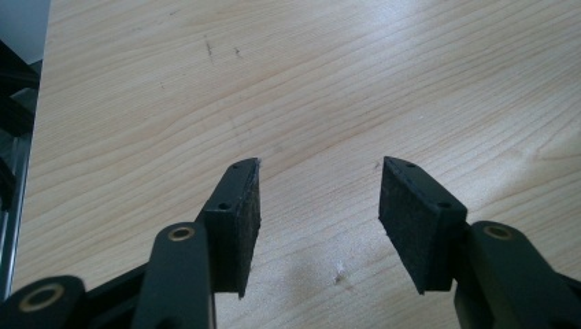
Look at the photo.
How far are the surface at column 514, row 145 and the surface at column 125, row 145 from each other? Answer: 0.236 metres
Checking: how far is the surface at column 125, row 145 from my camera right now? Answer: 0.204 metres
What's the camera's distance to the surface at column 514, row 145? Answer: 0.154 metres
